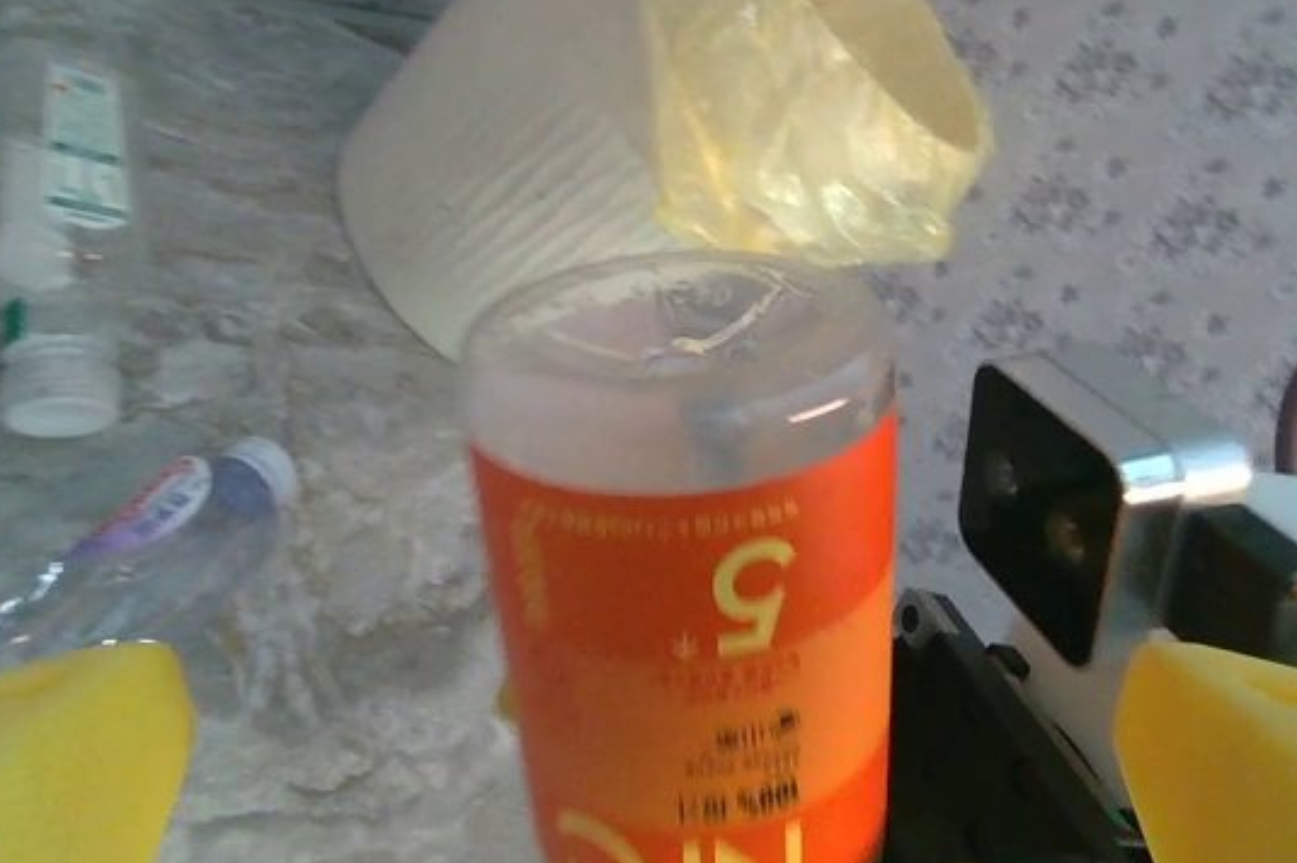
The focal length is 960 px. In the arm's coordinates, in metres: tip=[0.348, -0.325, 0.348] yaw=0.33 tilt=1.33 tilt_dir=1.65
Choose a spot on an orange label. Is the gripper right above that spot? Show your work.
Orange label: at (699, 641)
Where the gripper would land: below the picture
Offset right in the picture ≈ 0.017 m
Offset up in the picture ≈ 0.015 m
Picture right, in the arm's axes = (cos(yaw), sin(yaw)) = (cos(0.33), sin(0.33)) = (0.946, 0.324)
Picture up, in the arm's axes = (-sin(yaw), cos(yaw)) = (-0.324, 0.946)
Move = offset right × picture right + offset up × picture up = 0.017 × (0.946, 0.324) + 0.015 × (-0.324, 0.946) = (0.011, 0.020) m
Target = tip + move = (0.348, -0.325) + (0.011, 0.020) = (0.359, -0.305) m
Distance to move = √(0.011² + 0.020²) = 0.023 m
Lined up (within 0.02 m)? 0.023 ≥ 0.02, so no
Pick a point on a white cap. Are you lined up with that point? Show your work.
White cap: at (61, 386)
Where the gripper would land: below the picture
Offset right in the picture ≈ -0.037 m
Offset up in the picture ≈ 0.195 m
Picture right, in the arm's axes = (cos(yaw), sin(yaw)) = (cos(0.33), sin(0.33)) = (0.946, 0.324)
Picture up, in the arm's axes = (-sin(yaw), cos(yaw)) = (-0.324, 0.946)
Move = offset right × picture right + offset up × picture up = -0.037 × (0.946, 0.324) + 0.195 × (-0.324, 0.946) = (-0.098, 0.172) m
Target = tip + move = (0.348, -0.325) + (-0.098, 0.172) = (0.250, -0.153) m
Distance to move = √((-0.098)² + 0.172²) = 0.198 m
Lined up (within 0.02 m)? 0.198 ≥ 0.02, so no
